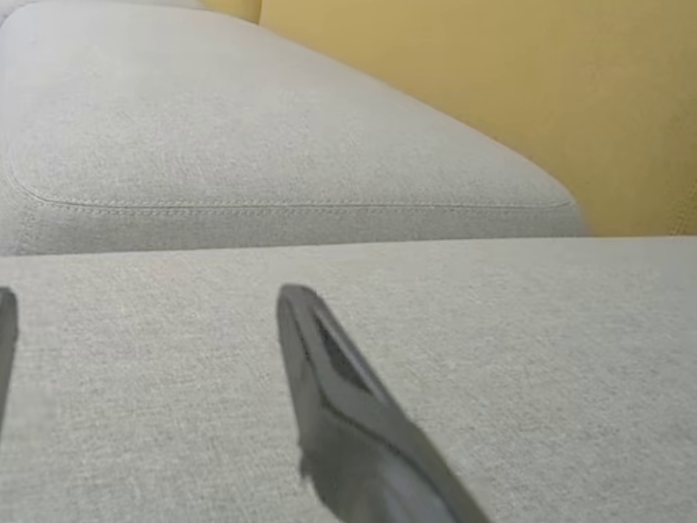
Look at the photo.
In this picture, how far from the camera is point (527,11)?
0.849 m.
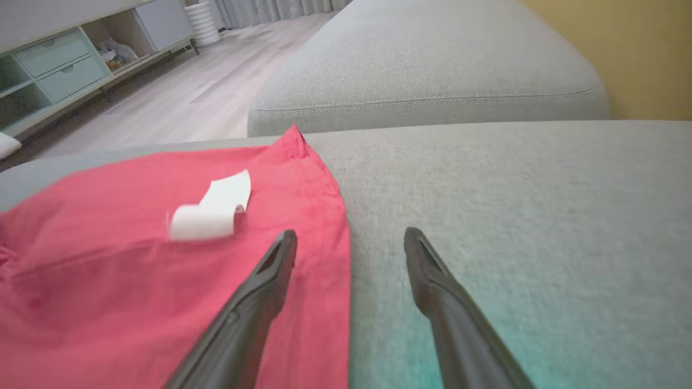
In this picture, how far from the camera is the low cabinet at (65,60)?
1.487 m.
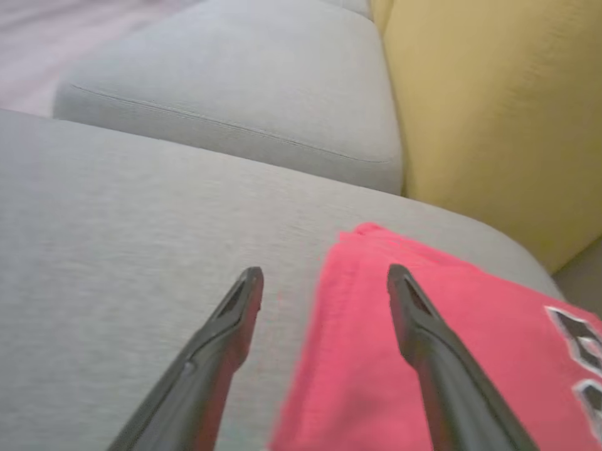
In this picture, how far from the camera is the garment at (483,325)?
0.198 m.
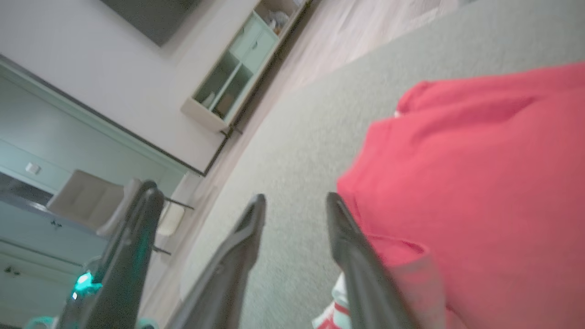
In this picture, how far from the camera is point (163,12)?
1.775 m.
